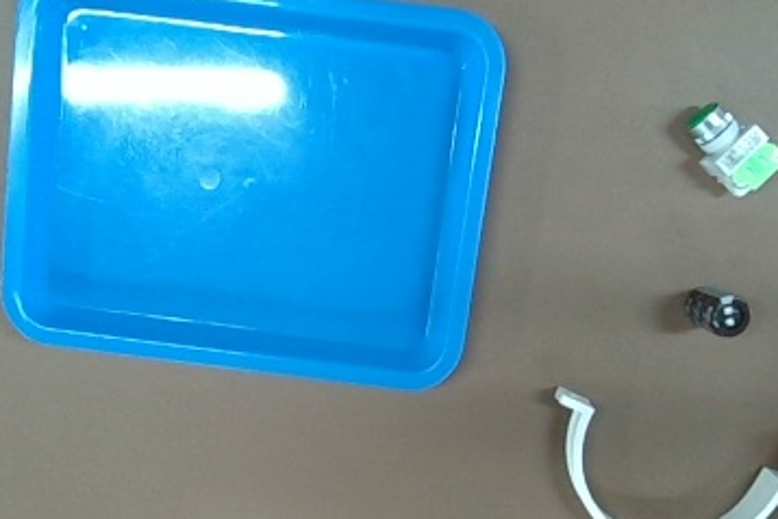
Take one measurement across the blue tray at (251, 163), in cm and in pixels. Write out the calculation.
Actual size ≈ 33.1 cm
Edge pixels: (11, 147), (483, 205)
Apparent size = √((483 - 11)² + (205 - 147)²) = 476 px
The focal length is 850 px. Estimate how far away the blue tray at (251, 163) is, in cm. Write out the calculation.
Depth = focal length × actual size / apparent size = 850 × 33.1 / 476 = 59.1 cm
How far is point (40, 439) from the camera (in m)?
0.65
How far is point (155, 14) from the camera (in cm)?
58.7
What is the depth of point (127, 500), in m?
0.65
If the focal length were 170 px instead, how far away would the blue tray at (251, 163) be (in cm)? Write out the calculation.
Depth = focal length × actual size / apparent size = 170 × 33.1 / 476 = 11.8 cm
